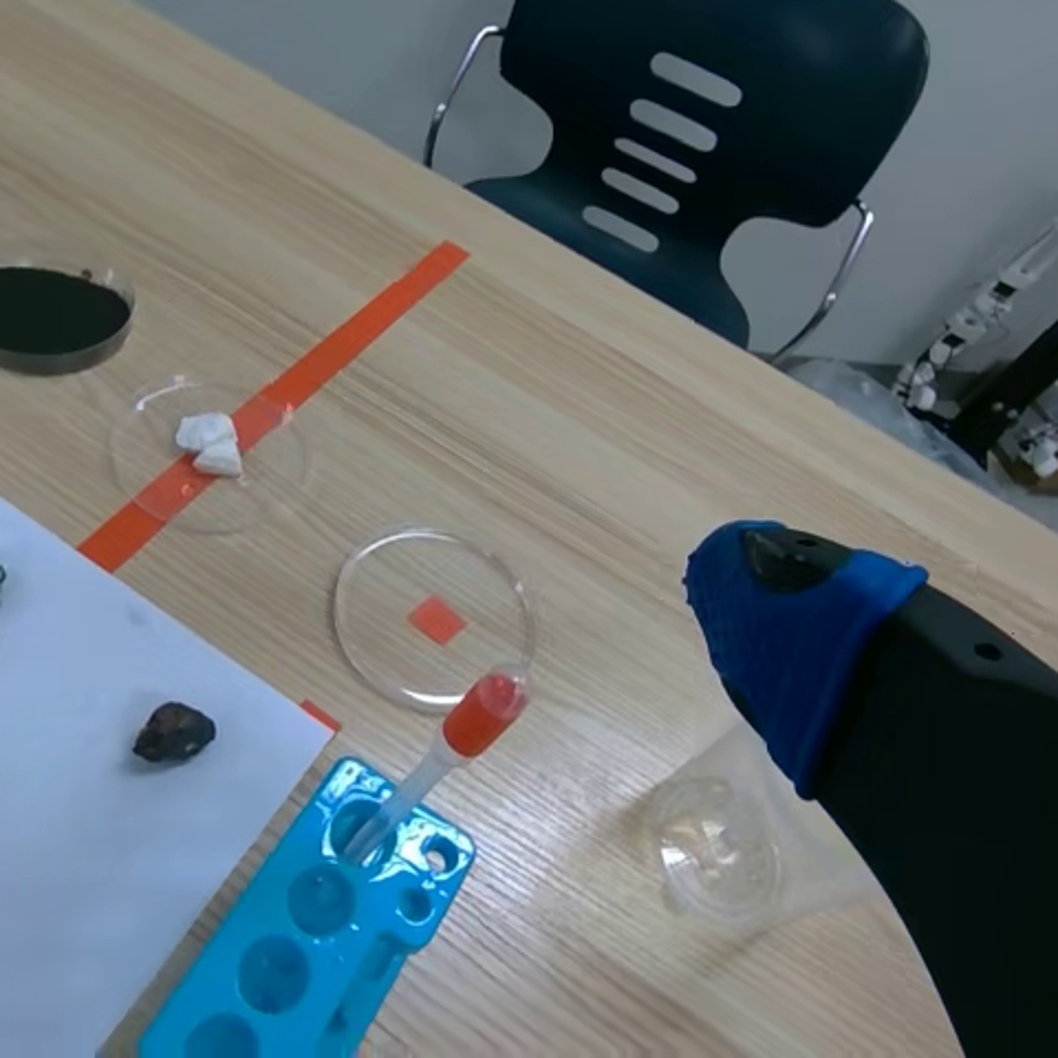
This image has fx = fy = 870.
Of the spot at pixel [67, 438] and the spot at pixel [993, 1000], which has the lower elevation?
spot at pixel [67, 438]
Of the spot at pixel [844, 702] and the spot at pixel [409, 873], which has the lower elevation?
spot at pixel [409, 873]
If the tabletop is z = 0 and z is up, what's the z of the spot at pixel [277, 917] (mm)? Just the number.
72
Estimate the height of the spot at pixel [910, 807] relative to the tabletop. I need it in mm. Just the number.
257
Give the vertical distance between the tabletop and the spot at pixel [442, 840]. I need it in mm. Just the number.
71
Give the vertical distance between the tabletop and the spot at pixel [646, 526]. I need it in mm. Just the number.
0
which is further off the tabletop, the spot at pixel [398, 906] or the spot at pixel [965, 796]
spot at pixel [965, 796]
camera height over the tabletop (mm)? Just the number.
324
